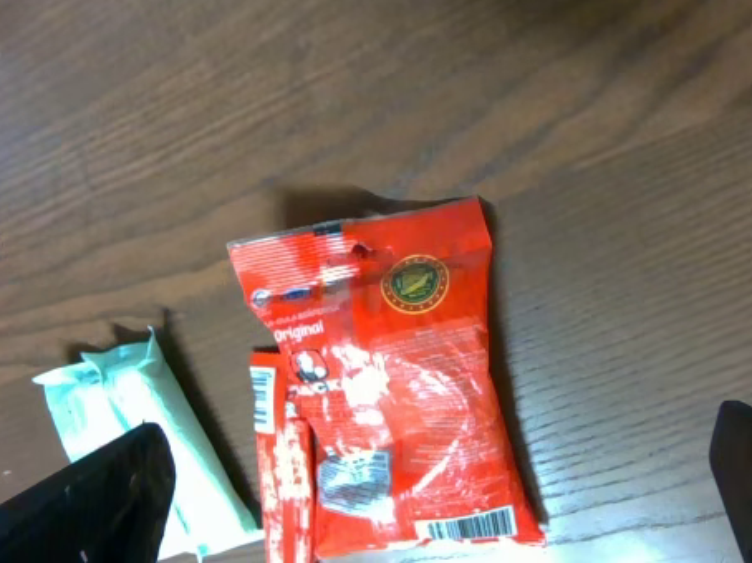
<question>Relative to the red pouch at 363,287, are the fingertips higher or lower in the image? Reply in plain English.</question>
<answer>The fingertips are lower in the image.</answer>
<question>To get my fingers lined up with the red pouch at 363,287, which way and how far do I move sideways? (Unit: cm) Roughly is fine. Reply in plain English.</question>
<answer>Measured sideways from the fingers, the position of the red pouch at 363,287 is 3 cm left.</answer>
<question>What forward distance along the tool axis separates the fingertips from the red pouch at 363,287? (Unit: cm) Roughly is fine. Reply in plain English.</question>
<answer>The red pouch at 363,287 lies ahead of the gripper tips, along the gripper axis, by 13 cm.</answer>
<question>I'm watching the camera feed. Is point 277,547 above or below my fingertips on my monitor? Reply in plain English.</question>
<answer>In the camera image, point 277,547 is below the fingertips.</answer>
